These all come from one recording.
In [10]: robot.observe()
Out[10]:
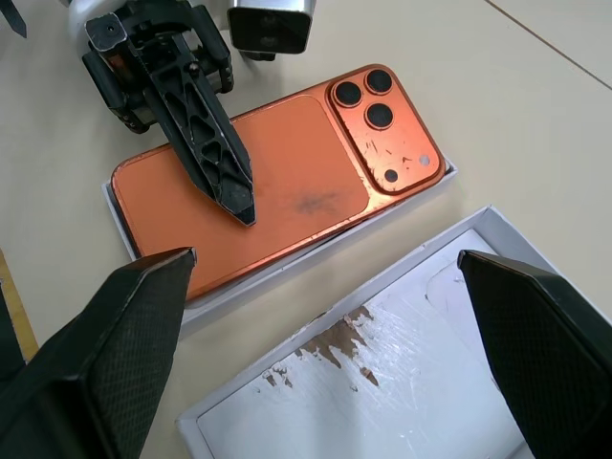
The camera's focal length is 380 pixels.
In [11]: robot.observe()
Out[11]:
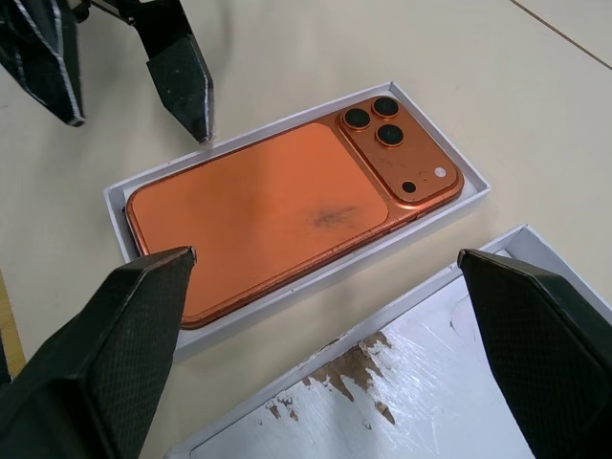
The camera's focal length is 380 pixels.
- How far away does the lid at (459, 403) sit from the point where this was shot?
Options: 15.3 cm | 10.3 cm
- 15.3 cm
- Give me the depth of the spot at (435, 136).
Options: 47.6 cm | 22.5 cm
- 22.5 cm
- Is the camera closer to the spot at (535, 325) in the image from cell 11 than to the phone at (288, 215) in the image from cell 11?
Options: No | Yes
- Yes
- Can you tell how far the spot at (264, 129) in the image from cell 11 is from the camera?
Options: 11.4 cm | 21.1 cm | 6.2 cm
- 21.1 cm
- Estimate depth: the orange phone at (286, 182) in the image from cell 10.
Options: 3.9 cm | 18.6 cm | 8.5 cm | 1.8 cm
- 18.6 cm
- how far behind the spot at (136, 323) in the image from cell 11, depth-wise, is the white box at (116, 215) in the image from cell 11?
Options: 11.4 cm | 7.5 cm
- 11.4 cm
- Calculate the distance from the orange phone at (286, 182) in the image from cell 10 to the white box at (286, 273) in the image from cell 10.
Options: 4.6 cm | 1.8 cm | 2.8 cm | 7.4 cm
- 4.6 cm
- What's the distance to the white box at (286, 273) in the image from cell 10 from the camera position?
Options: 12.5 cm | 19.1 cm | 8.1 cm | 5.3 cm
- 19.1 cm
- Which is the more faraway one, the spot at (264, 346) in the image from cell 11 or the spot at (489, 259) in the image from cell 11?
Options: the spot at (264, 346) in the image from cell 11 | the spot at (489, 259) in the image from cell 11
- the spot at (264, 346) in the image from cell 11
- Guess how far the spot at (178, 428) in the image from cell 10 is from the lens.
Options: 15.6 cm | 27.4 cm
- 15.6 cm
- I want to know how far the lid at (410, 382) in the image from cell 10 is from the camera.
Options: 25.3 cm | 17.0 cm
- 17.0 cm
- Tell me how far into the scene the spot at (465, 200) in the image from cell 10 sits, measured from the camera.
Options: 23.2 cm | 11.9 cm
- 23.2 cm
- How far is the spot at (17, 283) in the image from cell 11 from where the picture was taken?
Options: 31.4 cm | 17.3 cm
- 17.3 cm
